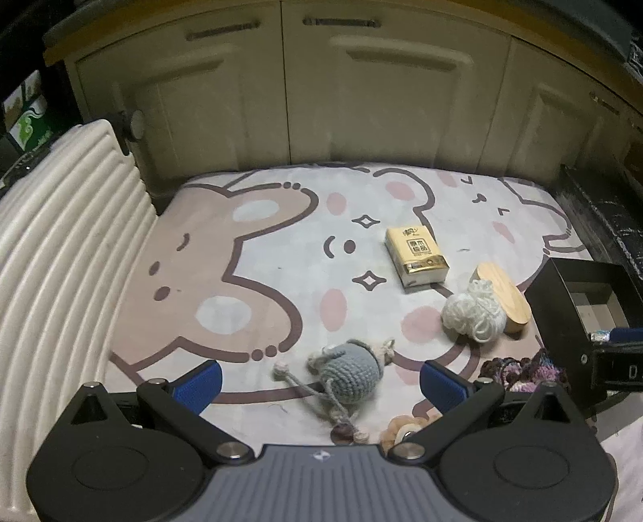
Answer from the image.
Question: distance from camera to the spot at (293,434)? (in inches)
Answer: 9.7in

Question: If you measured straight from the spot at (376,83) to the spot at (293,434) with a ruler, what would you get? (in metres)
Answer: 0.488m

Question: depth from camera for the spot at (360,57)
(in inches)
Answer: 13.9in

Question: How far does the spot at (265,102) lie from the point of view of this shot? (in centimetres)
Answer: 41.3cm

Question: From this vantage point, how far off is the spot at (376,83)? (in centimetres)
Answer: 38.9cm

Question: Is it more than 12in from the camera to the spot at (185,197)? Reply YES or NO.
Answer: YES

